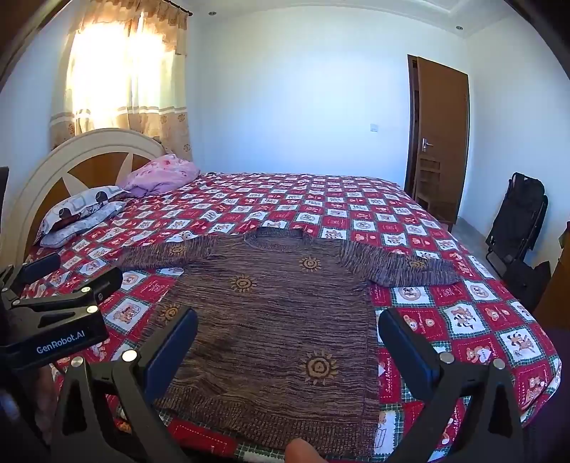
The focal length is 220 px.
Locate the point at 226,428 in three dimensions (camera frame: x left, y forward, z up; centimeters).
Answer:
(7.1, 18.4, -21.7)

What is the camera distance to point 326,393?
0.23m

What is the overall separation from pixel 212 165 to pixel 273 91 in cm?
117.8

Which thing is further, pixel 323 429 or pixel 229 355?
pixel 229 355

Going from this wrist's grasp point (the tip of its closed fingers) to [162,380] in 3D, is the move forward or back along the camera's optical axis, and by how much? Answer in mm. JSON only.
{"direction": "back", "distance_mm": 62}

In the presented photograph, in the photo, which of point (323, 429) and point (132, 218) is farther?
point (132, 218)

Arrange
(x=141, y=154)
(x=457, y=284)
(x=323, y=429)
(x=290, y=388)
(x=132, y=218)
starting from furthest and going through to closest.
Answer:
(x=141, y=154), (x=132, y=218), (x=457, y=284), (x=290, y=388), (x=323, y=429)

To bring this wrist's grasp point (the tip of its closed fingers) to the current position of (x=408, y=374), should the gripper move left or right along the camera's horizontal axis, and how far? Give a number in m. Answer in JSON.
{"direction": "right", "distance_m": 0.052}

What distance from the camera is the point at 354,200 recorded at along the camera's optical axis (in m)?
0.96

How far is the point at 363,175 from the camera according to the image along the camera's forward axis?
231.8 centimetres

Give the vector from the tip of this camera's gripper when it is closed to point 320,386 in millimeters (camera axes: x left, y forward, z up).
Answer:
(-44, 115, -151)

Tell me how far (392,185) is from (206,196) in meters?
1.17

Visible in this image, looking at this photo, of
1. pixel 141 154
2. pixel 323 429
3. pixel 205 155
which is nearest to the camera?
pixel 323 429

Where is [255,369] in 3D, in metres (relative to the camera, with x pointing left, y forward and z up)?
(0.045, 0.274, -0.177)

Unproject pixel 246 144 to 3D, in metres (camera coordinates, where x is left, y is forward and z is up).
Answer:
(0.479, 2.362, 1.190)

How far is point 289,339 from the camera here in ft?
1.04

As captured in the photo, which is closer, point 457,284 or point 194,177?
point 457,284

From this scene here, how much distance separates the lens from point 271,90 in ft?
6.67

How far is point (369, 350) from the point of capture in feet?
0.94

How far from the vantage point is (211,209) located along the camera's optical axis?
0.86 meters

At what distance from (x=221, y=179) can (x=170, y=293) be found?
4.147 ft

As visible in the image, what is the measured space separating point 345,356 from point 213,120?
2.78 metres

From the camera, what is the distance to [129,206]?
100.1 cm

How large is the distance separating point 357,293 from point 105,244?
0.82 meters

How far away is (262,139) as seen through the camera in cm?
231.3

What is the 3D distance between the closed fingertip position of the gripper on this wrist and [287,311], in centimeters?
25.0

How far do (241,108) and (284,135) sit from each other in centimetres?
63.3
